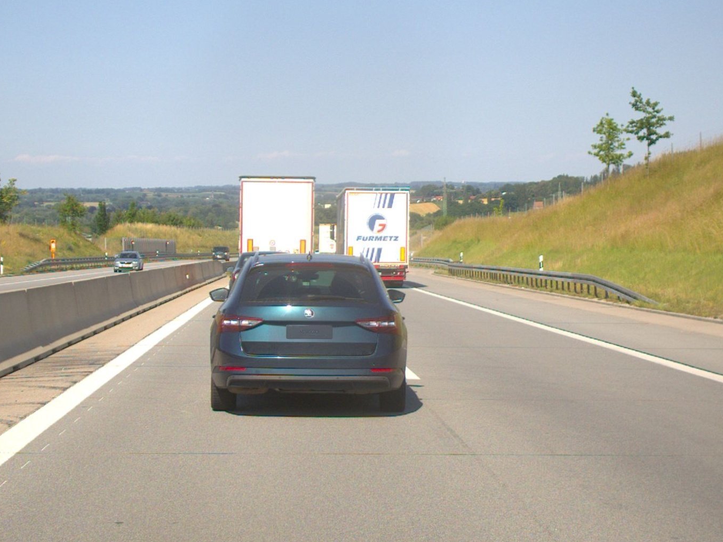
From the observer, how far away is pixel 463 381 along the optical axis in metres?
20.8

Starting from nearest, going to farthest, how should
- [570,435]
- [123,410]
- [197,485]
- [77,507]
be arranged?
[77,507]
[197,485]
[570,435]
[123,410]

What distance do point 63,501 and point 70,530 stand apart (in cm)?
106

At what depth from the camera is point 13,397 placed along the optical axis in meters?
18.3

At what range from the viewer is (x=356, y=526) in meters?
9.90

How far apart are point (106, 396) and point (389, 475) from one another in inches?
259

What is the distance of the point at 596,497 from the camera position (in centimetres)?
1118

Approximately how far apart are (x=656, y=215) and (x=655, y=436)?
61309mm

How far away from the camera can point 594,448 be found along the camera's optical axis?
550 inches

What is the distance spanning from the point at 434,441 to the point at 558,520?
4.17 m

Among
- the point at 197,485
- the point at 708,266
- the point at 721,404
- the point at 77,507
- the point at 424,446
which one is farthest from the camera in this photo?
the point at 708,266

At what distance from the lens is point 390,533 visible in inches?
383

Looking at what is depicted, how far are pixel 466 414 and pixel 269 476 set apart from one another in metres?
4.83

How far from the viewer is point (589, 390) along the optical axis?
19679 mm

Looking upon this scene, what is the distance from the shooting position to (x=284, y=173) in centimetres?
6154

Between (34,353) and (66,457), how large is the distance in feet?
36.9

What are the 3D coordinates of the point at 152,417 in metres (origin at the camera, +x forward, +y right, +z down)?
(14.65, -1.68, 1.17)

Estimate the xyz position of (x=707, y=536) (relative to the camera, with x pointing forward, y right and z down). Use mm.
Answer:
(9808, 1844, 1408)

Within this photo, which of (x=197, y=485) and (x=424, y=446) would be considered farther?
(x=424, y=446)

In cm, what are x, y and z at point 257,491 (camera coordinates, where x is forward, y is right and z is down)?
(1131, -65, 135)

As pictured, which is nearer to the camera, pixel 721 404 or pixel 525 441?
pixel 525 441

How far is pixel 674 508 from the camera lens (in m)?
10.8

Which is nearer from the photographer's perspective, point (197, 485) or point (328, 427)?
point (197, 485)
